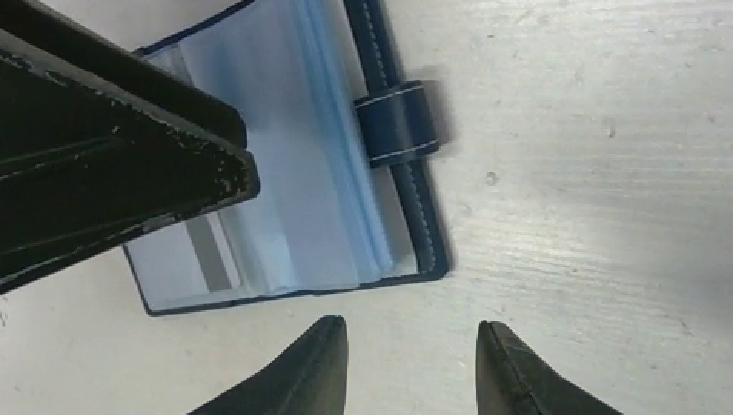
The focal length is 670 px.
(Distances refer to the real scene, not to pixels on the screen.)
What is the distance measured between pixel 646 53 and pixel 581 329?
81 mm

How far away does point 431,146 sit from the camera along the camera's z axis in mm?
198

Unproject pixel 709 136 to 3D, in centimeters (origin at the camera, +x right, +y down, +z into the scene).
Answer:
(8.7, -1.8, 16.3)

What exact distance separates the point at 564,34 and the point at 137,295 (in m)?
0.224

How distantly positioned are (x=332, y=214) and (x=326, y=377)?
0.351 ft

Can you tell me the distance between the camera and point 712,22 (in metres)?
0.157

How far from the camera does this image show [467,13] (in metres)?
0.192

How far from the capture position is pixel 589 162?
0.182 meters

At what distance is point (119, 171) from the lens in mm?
171

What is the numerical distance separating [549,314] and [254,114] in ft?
0.374

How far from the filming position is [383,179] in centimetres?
21.1

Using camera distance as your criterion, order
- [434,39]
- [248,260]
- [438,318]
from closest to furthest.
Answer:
[434,39], [438,318], [248,260]

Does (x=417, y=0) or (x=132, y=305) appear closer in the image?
(x=417, y=0)

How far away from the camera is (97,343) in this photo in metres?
0.340

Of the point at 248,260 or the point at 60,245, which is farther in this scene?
the point at 248,260

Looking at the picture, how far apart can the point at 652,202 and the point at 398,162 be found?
0.074 m

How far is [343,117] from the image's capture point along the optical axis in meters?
0.206

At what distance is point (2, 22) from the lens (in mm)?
194

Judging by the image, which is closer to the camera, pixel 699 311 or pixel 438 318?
pixel 699 311

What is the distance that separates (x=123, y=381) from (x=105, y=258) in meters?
0.065

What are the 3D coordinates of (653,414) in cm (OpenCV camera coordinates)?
(8.5, 6.1, 18.7)

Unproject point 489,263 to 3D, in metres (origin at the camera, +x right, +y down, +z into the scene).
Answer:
(0.039, 0.018, 0.207)

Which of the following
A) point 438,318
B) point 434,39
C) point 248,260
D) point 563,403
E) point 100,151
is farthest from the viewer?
point 248,260
